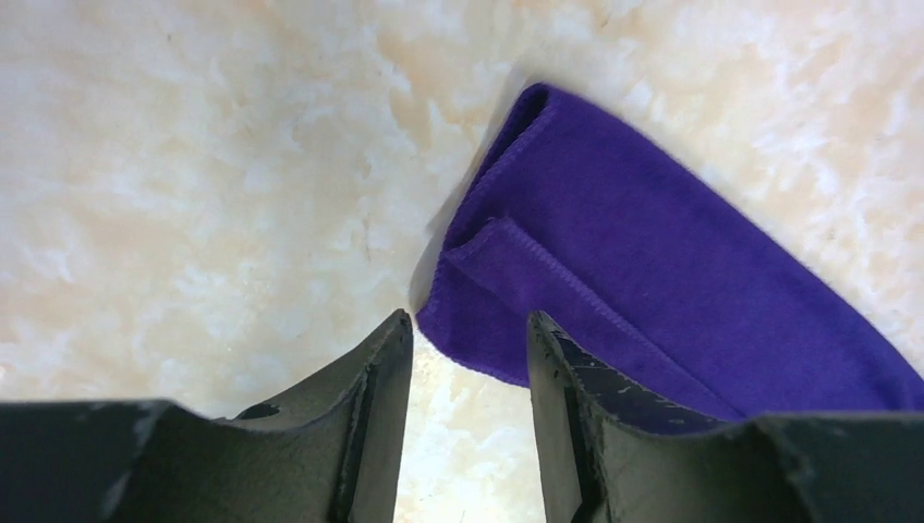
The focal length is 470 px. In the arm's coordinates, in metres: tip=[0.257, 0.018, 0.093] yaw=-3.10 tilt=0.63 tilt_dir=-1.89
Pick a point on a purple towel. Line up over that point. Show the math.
Purple towel: at (595, 239)
Where the gripper would land: (426, 253)
Error right in the picture ~ 0.090 m
Error up in the picture ~ 0.001 m
Picture right, in the arm's axes = (cos(yaw), sin(yaw)) = (cos(-3.10), sin(-3.10)) = (-0.999, -0.042)
Picture up, in the arm's axes = (-sin(yaw), cos(yaw)) = (0.042, -0.999)
Move = error right * picture right + error up * picture up = 0.090 * (-0.999, -0.042) + 0.001 * (0.042, -0.999) = (-0.090, -0.005) m
Goal = tip + move = (0.257, 0.018) + (-0.090, -0.005) = (0.167, 0.013) m
Distance to move = sqrt((-0.090)**2 + (-0.005)**2) = 0.090 m
Lined up before the move (within 0.02 m)? 0.090 >= 0.02, so no
